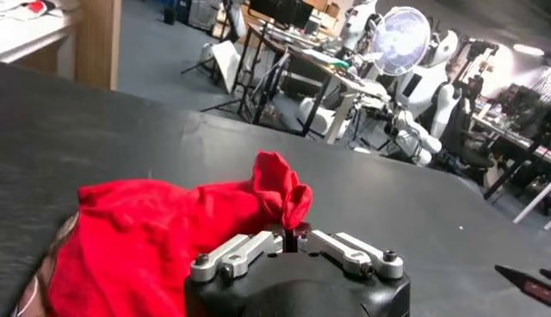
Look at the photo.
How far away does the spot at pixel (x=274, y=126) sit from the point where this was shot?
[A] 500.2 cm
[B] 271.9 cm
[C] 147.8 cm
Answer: B
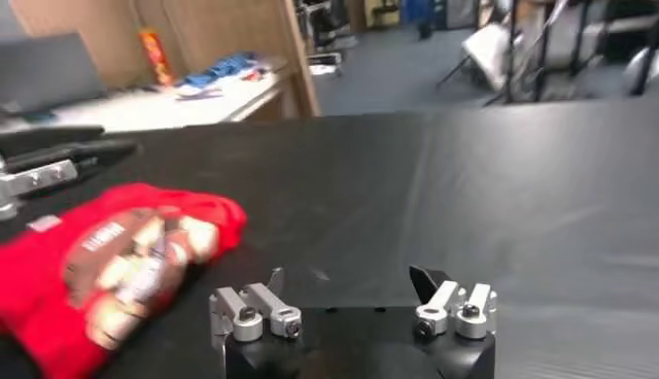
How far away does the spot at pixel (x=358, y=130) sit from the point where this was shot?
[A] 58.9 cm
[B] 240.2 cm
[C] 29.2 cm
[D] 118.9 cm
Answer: A
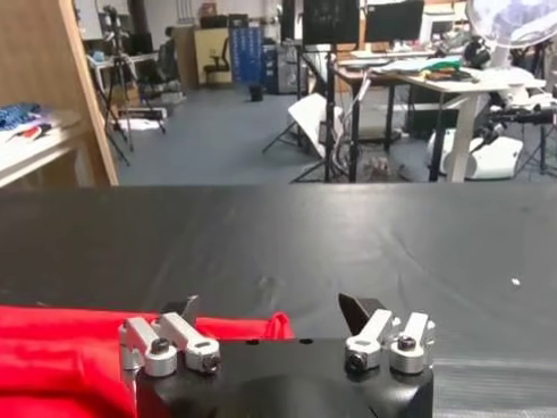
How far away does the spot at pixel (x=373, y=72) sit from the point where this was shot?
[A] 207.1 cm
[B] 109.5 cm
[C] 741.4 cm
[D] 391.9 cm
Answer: A
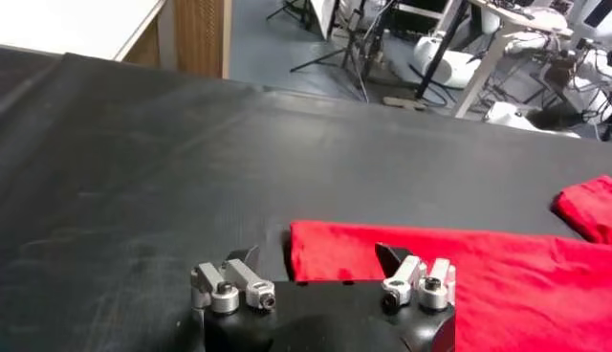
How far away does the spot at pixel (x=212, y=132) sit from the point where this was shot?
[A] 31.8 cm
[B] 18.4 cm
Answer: A
